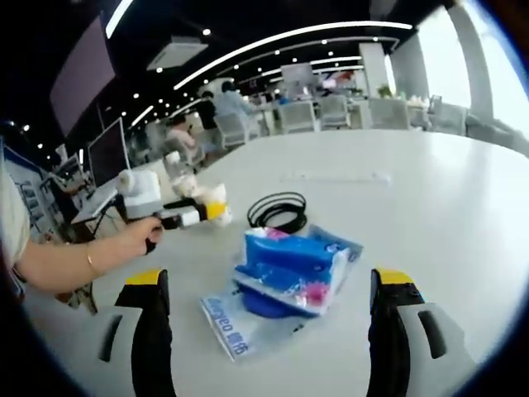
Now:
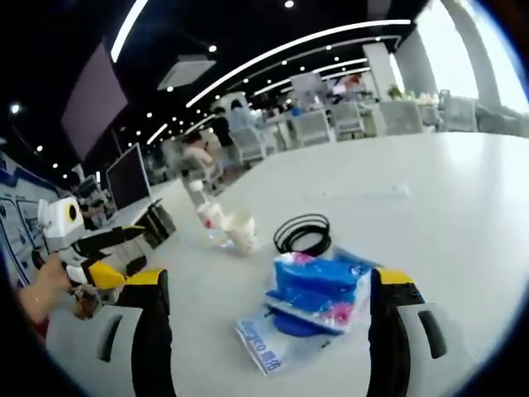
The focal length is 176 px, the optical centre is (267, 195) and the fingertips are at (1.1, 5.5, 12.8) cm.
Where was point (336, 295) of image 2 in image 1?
[310, 273]
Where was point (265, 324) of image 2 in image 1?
[233, 303]
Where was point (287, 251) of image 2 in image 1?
[260, 226]
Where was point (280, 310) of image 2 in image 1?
[249, 288]
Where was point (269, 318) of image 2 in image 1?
[238, 296]
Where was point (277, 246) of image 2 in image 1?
[250, 223]
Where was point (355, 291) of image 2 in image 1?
[331, 269]
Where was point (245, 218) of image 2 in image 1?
[215, 184]
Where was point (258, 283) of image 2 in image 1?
[227, 257]
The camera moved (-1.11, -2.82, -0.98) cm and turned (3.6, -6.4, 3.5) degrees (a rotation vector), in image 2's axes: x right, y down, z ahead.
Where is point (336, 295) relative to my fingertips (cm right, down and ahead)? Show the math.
In image 1: (310, 273)
Lens distortion: too large to triangulate
Depth by eye ≈ 18.2 cm
Right of the camera ≈ 8.6 cm
Down from the camera ≈ 12.6 cm
From the fingertips = (right, down, depth) - fingertips = (8.6, 12.6, 18.2) - (1.1, 5.5, 12.8) = (7.5, 7.1, 5.4) cm
Between the fingers? no
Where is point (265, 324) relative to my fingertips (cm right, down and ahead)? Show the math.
In image 1: (233, 303)
Lens distortion: too large to triangulate
Depth by eye ≈ 20.0 cm
Right of the camera ≈ -0.3 cm
Down from the camera ≈ 18.3 cm
From the fingertips = (right, down, depth) - fingertips = (-0.3, 18.3, 20.0) - (1.1, 5.5, 12.8) = (-1.4, 12.8, 7.2) cm
Between the fingers? no
